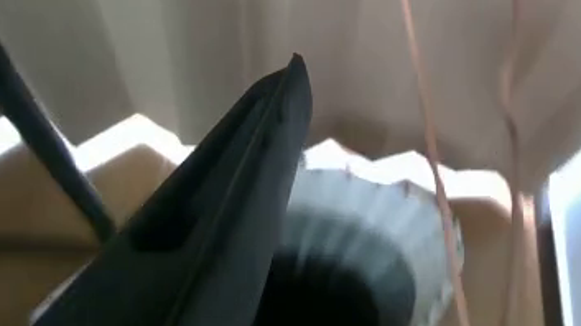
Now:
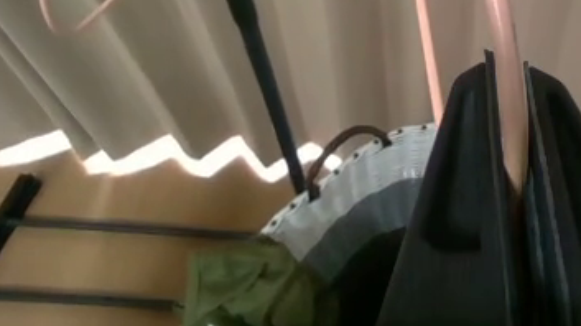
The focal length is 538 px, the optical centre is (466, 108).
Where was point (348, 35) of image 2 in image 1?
[190, 15]
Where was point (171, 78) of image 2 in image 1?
out of view
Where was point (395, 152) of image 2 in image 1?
hidden
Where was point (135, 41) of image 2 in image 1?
out of view
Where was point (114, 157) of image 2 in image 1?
out of view
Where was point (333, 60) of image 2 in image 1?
[169, 41]
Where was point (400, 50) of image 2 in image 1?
[262, 38]
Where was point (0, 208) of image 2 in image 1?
out of view
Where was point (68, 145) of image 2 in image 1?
out of view
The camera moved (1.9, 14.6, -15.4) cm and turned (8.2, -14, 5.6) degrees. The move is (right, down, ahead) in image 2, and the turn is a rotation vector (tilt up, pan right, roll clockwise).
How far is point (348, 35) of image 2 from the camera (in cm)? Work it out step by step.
In image 1: (190, 15)
Lens distortion: small
Without the rotation = (190, 15) rotated by (-8.2, 14, -5.6) degrees = (339, 116)
Disparity in y = 116 - 35 = 81 px
Pixels from centre = 116 - 108 = 8 px
Depth = (focal length * move down - pixels from centre * move ahead) / disparity = (538 * 14.6 - 8 * (-15.4)) / 81 = (7854.8 - (-123.2)) / 81 = 7978 / 81 = 98.5 cm
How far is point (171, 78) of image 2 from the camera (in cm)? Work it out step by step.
In image 1: out of view, so can't triangulate
Depth ≈ 105.3 cm
